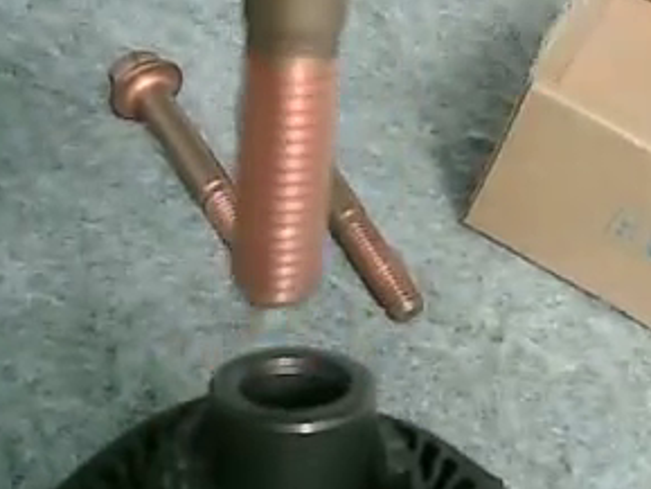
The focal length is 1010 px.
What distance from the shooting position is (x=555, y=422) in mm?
238

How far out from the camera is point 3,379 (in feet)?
0.706

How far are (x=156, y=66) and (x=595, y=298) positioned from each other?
0.131 meters

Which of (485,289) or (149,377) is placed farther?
(485,289)

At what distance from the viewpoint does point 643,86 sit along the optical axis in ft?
1.085

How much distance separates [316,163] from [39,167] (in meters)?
0.173

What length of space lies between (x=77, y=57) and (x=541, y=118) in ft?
0.426

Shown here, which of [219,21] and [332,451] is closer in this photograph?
[332,451]

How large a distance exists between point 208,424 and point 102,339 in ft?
0.381

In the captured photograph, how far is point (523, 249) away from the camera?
0.267m

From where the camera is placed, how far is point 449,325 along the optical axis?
25.1 centimetres

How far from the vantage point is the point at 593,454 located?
235 mm

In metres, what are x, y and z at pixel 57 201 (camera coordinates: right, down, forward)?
(-0.065, -0.010, 0.249)

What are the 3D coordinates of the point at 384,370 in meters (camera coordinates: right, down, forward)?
(0.014, 0.030, 0.237)

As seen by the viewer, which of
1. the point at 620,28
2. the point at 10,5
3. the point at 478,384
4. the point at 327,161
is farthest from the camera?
the point at 620,28

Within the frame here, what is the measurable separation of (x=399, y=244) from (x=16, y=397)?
0.339 feet

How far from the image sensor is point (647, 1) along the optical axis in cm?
36.5

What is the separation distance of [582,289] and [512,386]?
0.131ft

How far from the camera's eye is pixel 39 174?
0.253m

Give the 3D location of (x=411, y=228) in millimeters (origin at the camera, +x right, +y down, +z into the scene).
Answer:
(23, -4, 270)

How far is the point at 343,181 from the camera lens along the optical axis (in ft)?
0.866

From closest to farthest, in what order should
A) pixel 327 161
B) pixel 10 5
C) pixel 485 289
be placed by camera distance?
pixel 327 161, pixel 485 289, pixel 10 5

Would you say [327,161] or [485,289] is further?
[485,289]
